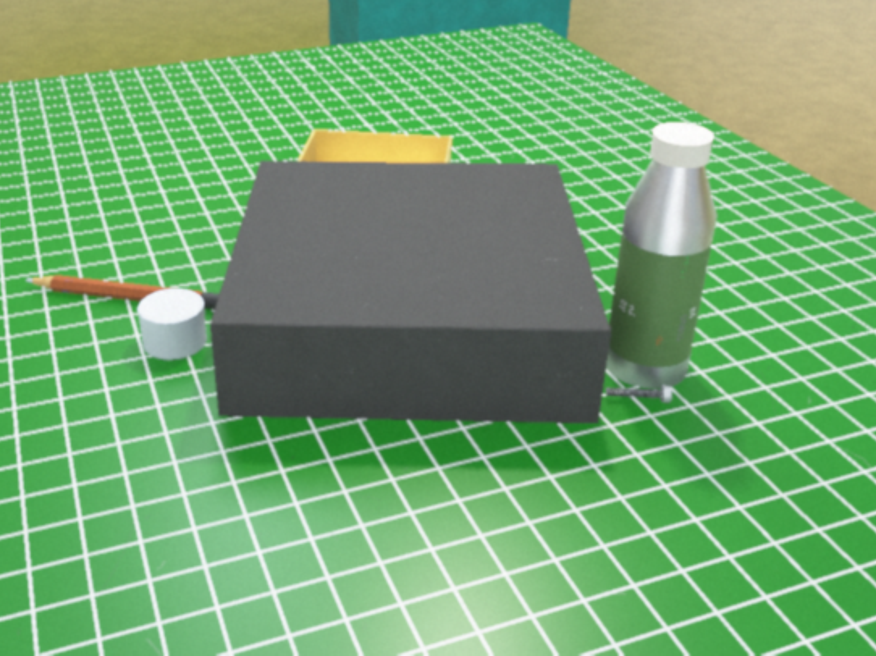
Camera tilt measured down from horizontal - 33°
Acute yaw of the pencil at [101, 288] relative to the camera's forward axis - 83°
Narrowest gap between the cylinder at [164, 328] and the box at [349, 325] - 0.02 meters
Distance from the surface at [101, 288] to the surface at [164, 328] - 0.09 meters
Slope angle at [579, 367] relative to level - 90°
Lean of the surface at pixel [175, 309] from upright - 90°
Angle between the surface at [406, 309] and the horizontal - 0°
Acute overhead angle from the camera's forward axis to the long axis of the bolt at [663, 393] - 89°
